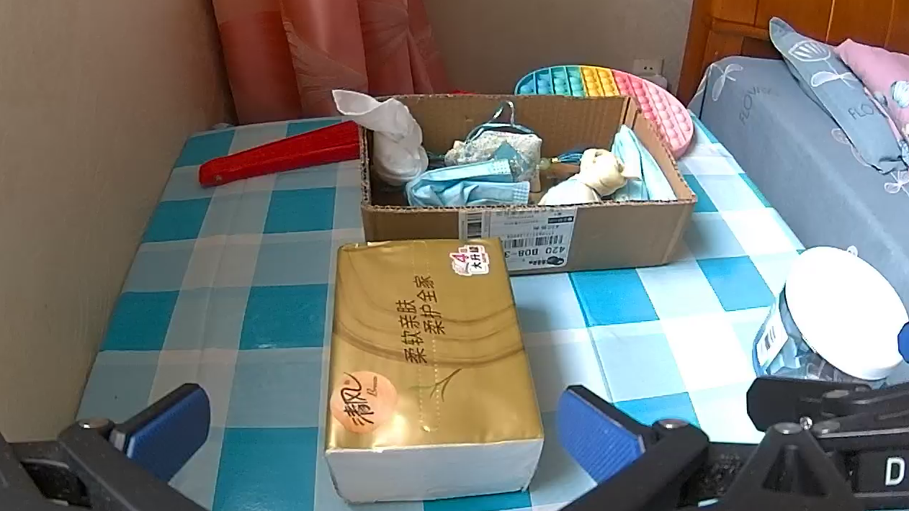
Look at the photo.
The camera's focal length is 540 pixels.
<question>Find the distance between the gold tissue pack and the camera. In meters, please. Answer in JSON.</question>
<answer>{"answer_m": 0.249}</answer>
<question>What is the distance between the camera and the white-lidded jar (meters)? Answer in JSON.</question>
<answer>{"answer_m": 0.227}</answer>
<question>Which is at a greater distance from the camera, the red folded fan or the knotted white cloth near (x=393, y=132)? Answer in JSON.</question>
<answer>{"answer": "red folded fan"}</answer>
<question>What's the camera depth reading for the knotted beige cloth near (x=598, y=168) (meters)? Answer in JSON.</question>
<answer>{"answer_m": 0.341}</answer>
<question>Could you estimate how far the cardboard box is from the camera (meters)? Answer in JSON.</question>
<answer>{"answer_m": 0.336}</answer>
<question>how wide the gold tissue pack is (meters)? Answer in JSON.</question>
<answer>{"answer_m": 0.094}</answer>
